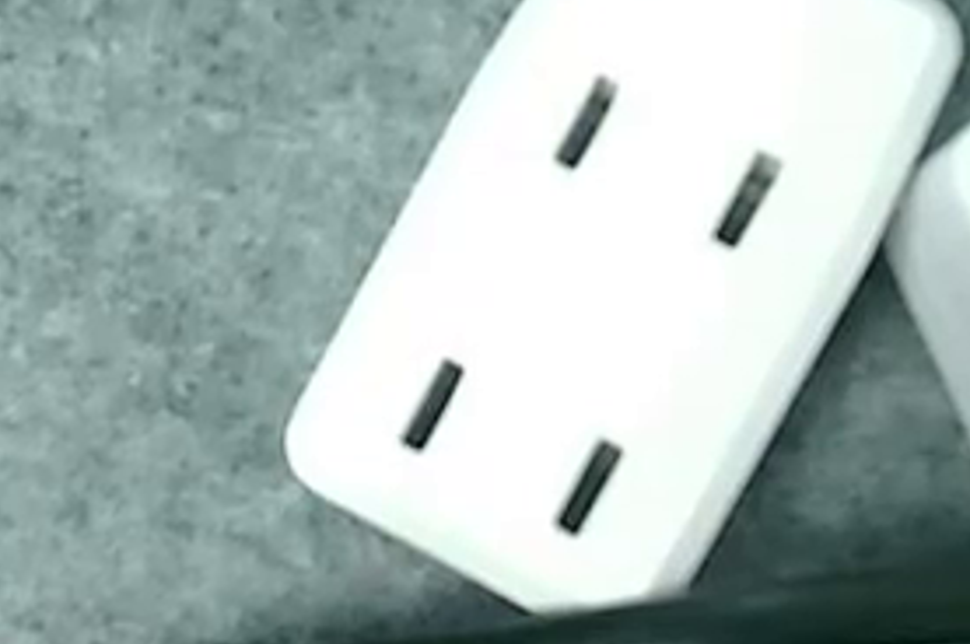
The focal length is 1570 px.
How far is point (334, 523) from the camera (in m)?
0.130
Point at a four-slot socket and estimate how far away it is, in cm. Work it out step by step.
Location: (621, 243)
Endpoints: (453, 112), (836, 324)
Span in the image = √((836 − 453)² + (324 − 112)²) = 438 px
Real span ≈ 3.0 cm
Depth = focal length × real span ÷ span in the image = 1570 × 3.0 ÷ 438 = 10.8 cm
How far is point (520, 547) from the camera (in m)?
0.107
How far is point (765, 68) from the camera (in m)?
0.105
